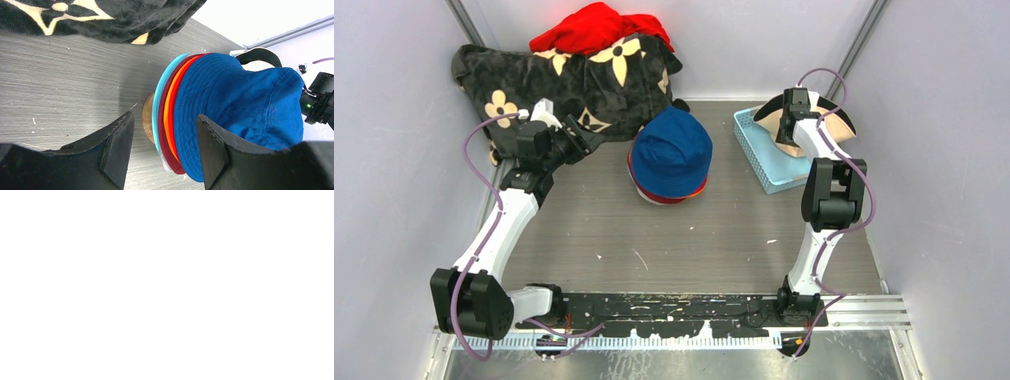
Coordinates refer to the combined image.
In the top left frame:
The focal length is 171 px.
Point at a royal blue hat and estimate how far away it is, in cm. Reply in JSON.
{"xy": [244, 103], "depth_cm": 22.1}
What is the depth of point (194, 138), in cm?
25.7
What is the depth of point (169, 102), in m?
0.272
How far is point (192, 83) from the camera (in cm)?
27.0
